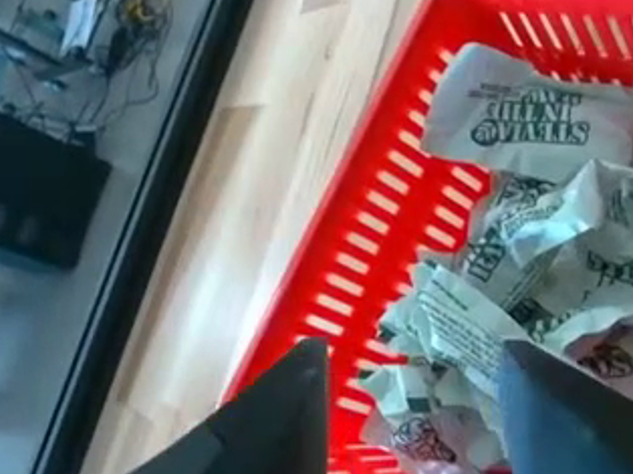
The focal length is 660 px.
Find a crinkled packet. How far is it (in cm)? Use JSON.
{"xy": [523, 124], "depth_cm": 18.6}
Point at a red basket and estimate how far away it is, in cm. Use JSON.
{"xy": [625, 27], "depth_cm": 16.0}
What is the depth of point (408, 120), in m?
0.198
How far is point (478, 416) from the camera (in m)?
0.160
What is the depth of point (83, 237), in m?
2.462
